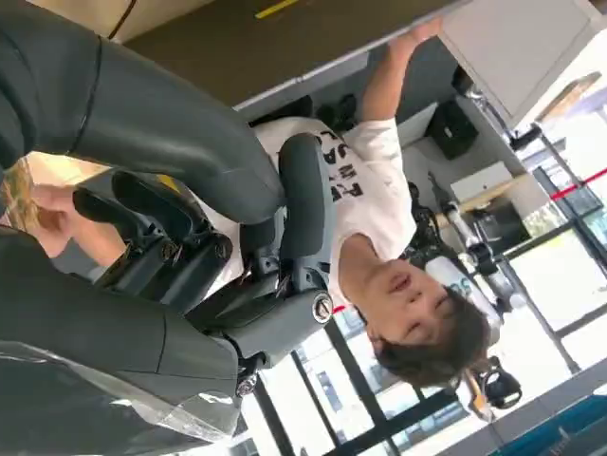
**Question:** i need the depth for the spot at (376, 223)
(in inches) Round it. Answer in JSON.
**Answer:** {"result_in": 35}

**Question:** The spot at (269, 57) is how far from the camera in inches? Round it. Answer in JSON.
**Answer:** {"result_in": 14}

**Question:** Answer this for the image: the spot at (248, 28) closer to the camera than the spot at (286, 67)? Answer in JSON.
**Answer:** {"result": false}

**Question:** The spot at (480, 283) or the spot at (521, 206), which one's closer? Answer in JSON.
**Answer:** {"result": "spot at (480, 283)"}

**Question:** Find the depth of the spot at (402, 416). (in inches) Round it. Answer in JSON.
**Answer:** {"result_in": 173}

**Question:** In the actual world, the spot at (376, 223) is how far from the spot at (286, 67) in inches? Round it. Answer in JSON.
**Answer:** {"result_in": 23}

